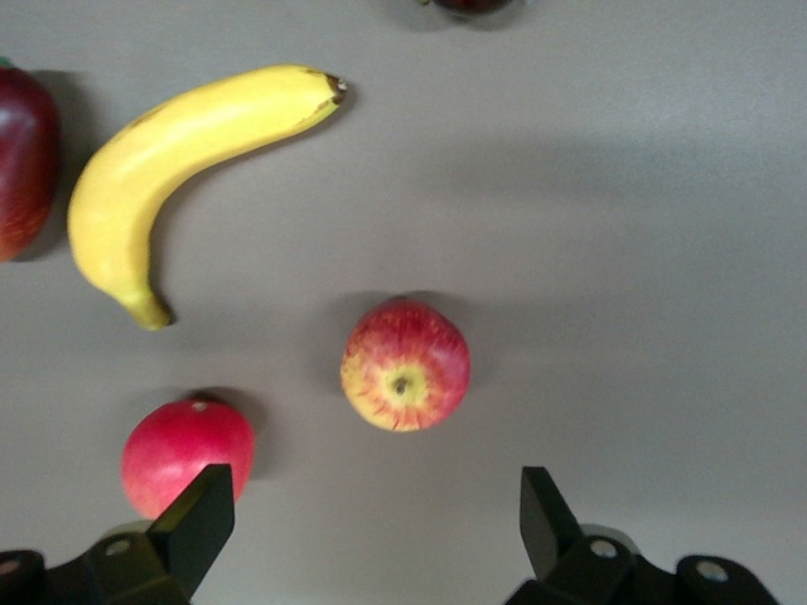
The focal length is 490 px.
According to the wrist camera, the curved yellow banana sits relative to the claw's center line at thirteen centimetres up.
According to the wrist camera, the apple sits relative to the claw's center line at two centimetres up.
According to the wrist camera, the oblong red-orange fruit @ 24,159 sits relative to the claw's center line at thirteen centimetres up.
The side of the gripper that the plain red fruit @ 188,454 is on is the left.
